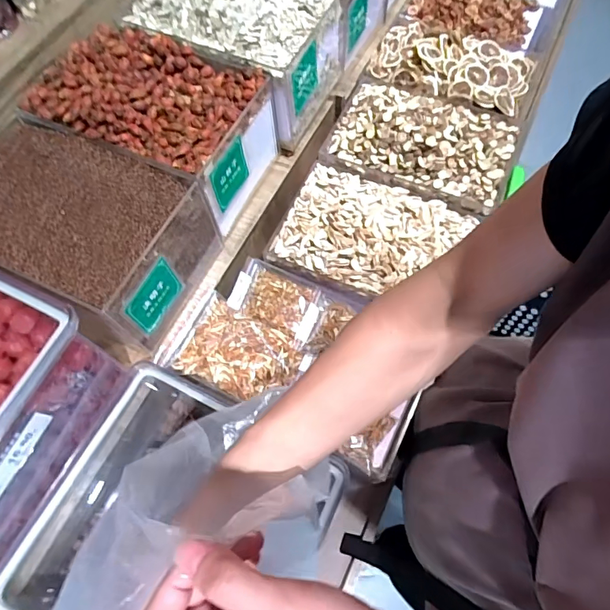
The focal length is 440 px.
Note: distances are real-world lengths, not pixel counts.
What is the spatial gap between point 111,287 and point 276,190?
0.337 m

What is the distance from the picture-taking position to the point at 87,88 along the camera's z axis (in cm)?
58.3

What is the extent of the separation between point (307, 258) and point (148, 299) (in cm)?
23.5

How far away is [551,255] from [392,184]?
48.4 cm

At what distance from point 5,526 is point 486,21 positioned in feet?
3.820

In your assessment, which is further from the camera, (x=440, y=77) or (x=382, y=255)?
(x=440, y=77)

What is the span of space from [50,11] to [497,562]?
34.44 inches

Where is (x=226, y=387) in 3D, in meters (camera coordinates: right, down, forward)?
(-0.105, 0.111, 0.580)

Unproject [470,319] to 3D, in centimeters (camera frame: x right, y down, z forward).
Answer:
(12.2, 1.0, 32.2)

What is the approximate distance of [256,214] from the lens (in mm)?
696

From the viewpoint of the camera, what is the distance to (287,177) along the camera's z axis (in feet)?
2.434

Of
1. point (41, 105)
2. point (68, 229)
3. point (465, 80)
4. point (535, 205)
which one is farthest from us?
point (465, 80)

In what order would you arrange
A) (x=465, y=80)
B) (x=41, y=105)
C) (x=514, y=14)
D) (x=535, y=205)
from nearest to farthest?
(x=535, y=205) → (x=41, y=105) → (x=465, y=80) → (x=514, y=14)

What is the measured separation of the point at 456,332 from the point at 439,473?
17.4 centimetres

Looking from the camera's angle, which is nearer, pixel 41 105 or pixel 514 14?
pixel 41 105

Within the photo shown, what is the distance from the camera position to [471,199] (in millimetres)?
688

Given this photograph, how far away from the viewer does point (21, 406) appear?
1.368 ft

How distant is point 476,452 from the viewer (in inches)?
15.00

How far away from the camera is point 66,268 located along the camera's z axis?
49.1 centimetres

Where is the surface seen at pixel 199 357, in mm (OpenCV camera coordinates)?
(-143, 72, 590)

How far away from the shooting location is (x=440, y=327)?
1.067 feet

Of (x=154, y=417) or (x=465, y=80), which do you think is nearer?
(x=154, y=417)

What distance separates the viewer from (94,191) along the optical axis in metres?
0.519
